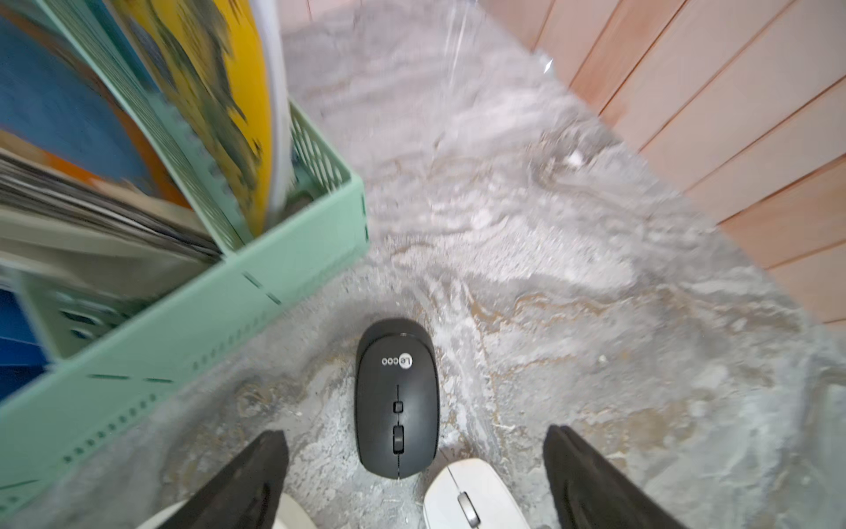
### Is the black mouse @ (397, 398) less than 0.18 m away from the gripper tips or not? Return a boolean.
True

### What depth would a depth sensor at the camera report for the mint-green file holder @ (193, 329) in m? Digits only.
0.163

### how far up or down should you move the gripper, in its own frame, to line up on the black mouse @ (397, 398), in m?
down: 0.071

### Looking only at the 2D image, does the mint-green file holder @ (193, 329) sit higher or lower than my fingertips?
Higher

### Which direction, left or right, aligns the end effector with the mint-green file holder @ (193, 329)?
left

